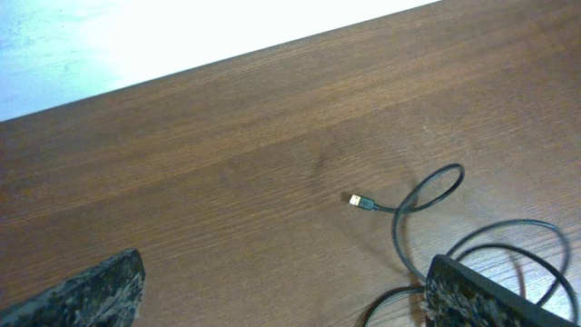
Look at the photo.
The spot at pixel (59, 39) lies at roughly 0.317 meters from the camera.
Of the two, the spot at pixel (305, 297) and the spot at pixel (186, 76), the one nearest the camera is the spot at pixel (305, 297).
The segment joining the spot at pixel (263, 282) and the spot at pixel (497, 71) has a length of 0.475 meters.
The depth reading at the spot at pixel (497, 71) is 0.461 meters.
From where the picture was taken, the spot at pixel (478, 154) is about 0.425 meters away.
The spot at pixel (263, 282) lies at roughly 0.368 meters from the camera.
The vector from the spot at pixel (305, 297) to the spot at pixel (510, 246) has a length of 0.285 meters.
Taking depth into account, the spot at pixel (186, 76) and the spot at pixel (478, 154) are 0.441 meters apart.
